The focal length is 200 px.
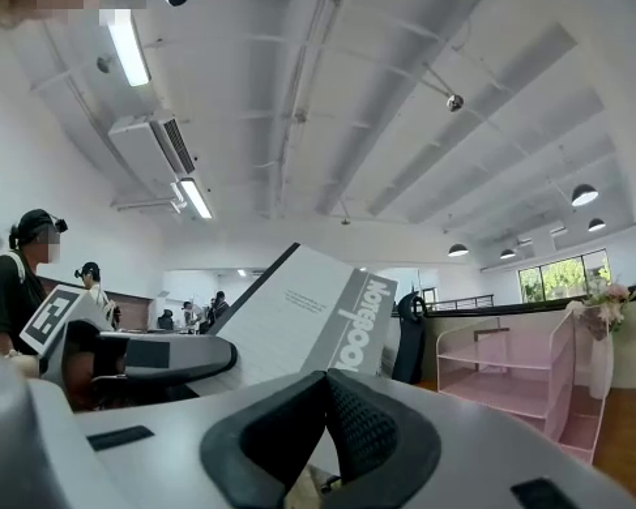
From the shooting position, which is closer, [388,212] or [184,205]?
[184,205]

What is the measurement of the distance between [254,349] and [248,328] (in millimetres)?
20

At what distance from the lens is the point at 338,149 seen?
10.446 feet

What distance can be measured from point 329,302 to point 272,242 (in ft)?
15.818

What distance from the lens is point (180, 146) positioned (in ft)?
5.977

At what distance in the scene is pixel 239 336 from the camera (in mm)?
149

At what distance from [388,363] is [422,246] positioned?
4672 mm

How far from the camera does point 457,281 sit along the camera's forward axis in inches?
196.19

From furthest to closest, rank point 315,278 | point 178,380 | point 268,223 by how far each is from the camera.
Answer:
point 268,223 > point 315,278 > point 178,380

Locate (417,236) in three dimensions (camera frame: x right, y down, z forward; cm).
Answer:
(280.3, -53.5, 519.8)

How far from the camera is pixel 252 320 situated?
16.2cm

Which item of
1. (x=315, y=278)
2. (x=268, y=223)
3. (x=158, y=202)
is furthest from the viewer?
(x=268, y=223)

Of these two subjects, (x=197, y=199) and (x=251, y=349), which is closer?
(x=251, y=349)

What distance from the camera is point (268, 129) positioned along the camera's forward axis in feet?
8.549

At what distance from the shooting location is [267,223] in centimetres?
490.6

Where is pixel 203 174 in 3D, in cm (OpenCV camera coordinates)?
(-207.9, -147.4, 323.0)

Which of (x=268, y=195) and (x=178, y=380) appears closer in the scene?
(x=178, y=380)

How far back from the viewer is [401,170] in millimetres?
3694

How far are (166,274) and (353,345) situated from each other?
5.729 metres

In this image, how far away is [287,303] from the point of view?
0.584 ft

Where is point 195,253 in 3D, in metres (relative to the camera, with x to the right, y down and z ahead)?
(-3.021, -0.054, 4.471)

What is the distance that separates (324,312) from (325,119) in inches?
123.92

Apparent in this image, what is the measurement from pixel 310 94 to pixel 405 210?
3.887 m
